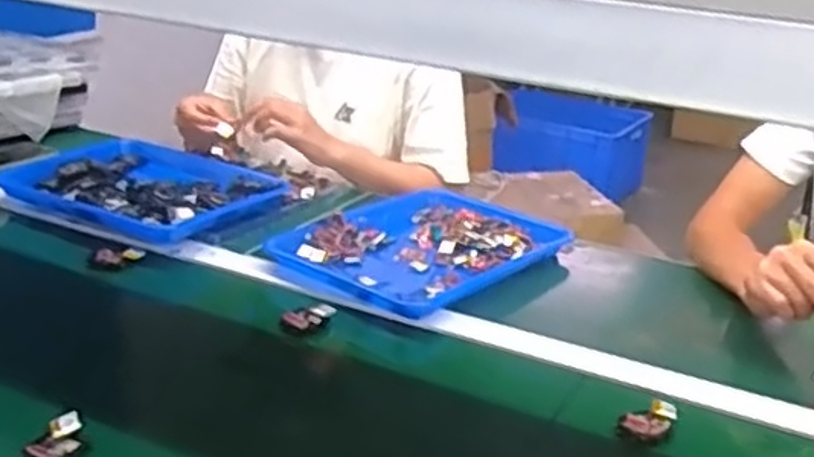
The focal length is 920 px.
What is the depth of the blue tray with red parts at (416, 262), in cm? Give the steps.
Edge pixels: (263, 253), (571, 236)
True size ≈ 38.0 cm
Apparent size = √((571 − 263)² + (253 − 236)²) = 308 px
Distance from the camera = focal length × true size ÷ apparent size = 920 × 38.0 ÷ 308 = 113.5 cm
